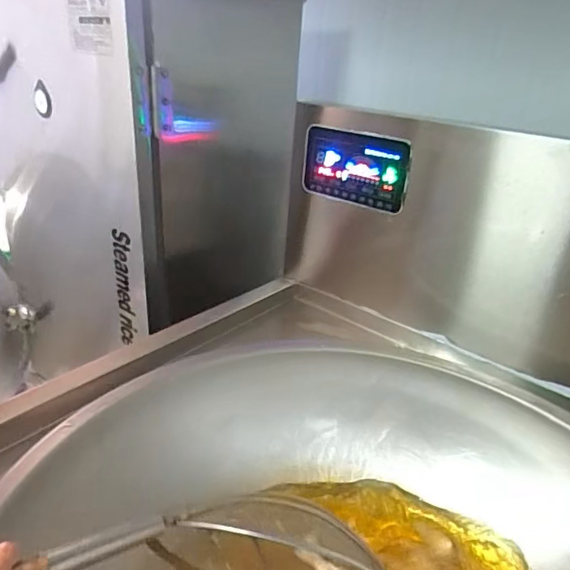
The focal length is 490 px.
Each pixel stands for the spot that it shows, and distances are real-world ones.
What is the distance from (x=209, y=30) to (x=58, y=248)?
45.87 inches

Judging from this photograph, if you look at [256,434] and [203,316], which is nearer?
[256,434]

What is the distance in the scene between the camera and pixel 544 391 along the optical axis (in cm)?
80.5

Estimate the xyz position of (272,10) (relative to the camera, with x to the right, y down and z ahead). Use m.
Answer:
(-0.027, -0.561, 1.005)

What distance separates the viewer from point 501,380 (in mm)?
820

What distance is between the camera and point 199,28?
0.990 m

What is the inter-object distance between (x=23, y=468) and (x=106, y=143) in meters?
1.141

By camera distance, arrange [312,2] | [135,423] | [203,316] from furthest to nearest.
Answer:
[312,2] > [203,316] > [135,423]

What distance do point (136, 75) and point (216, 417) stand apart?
59.2cm

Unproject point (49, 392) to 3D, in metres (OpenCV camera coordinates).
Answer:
(-0.362, 0.164, 0.753)

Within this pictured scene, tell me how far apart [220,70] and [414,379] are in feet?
2.572

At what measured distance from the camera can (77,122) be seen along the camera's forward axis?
1.411 meters

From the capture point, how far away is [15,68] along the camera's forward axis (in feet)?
3.696

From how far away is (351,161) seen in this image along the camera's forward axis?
943 mm

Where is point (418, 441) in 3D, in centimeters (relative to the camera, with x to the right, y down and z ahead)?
(22.2, 26.0, 82.3)

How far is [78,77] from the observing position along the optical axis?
3.854 ft

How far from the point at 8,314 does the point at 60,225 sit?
1.643 feet

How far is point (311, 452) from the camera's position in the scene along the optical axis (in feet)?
2.753

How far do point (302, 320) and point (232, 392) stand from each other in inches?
11.34

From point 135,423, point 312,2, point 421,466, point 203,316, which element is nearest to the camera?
point 135,423

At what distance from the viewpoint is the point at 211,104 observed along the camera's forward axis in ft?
3.908

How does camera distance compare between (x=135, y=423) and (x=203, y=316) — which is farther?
(x=203, y=316)
